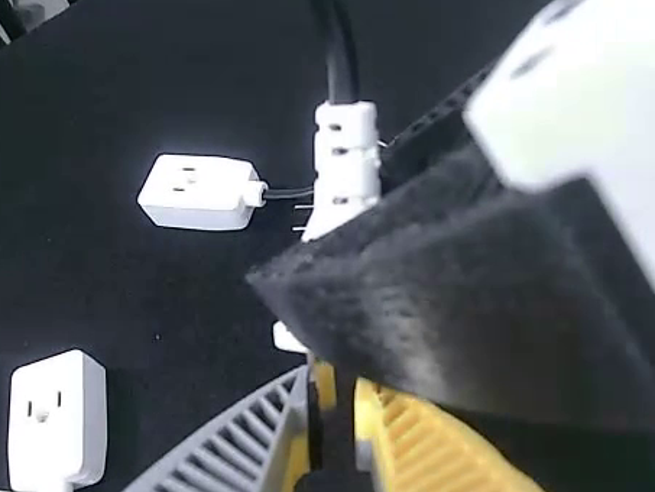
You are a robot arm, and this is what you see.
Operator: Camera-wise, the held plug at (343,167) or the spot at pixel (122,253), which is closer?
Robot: the held plug at (343,167)
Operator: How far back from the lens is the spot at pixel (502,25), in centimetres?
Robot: About 33.2 centimetres from the camera.
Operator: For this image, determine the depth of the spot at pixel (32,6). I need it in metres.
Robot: That's 0.782 metres.
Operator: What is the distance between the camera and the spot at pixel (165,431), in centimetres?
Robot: 24.8 centimetres from the camera.
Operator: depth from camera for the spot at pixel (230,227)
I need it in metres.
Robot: That's 0.291 metres.
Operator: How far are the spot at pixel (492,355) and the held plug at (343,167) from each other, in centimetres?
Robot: That's roughly 3.8 centimetres.
